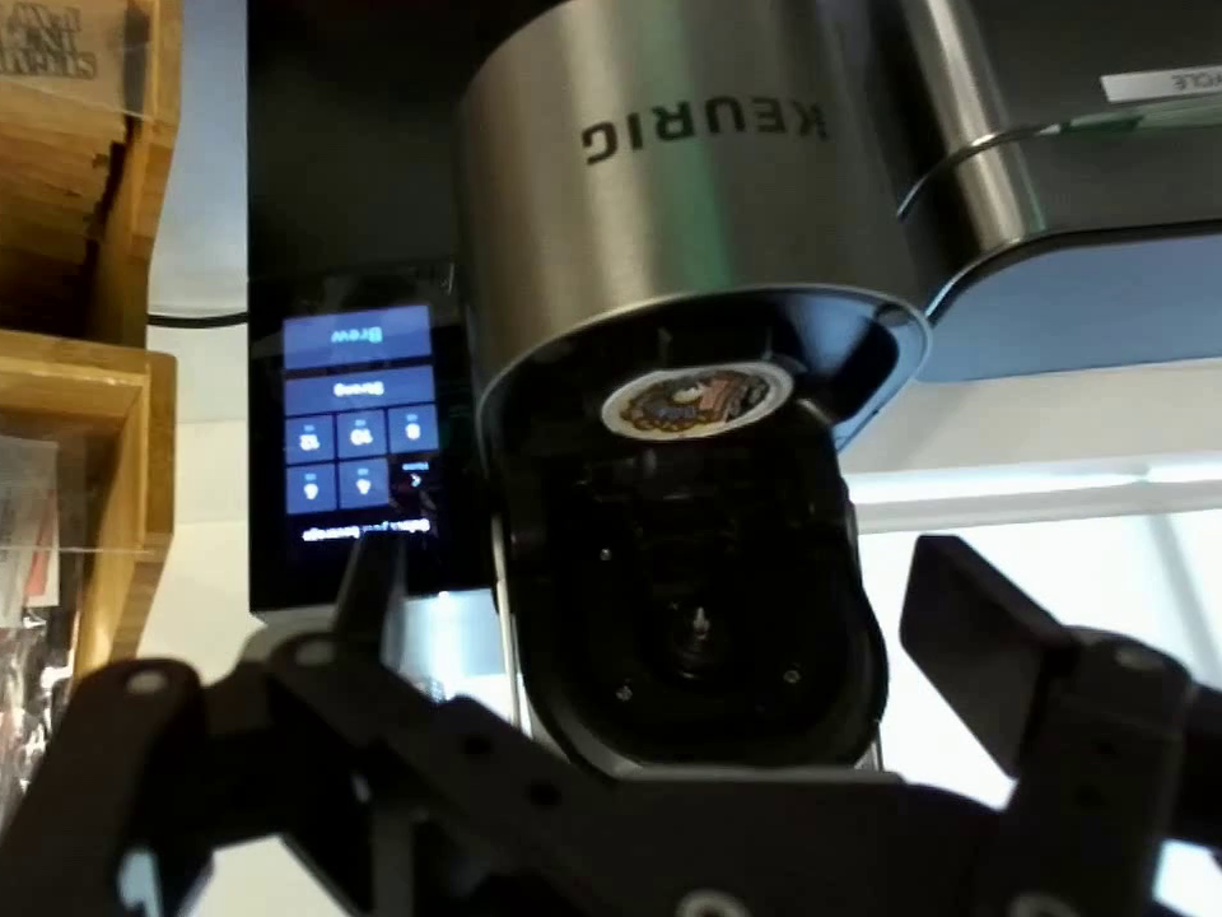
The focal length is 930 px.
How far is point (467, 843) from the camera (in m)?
0.084
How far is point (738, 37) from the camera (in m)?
0.222
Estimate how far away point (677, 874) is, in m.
0.072
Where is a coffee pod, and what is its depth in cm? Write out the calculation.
Location: (696, 400)
Edges: (599, 413), (792, 392)
Size in the image = sqrt((792 - 599)^2 + (413 - 392)^2) = 194 px
Real size ≈ 5.2 cm
Depth = focal length * real size / size in the image = 930 * 5.2 / 194 = 24.9 cm
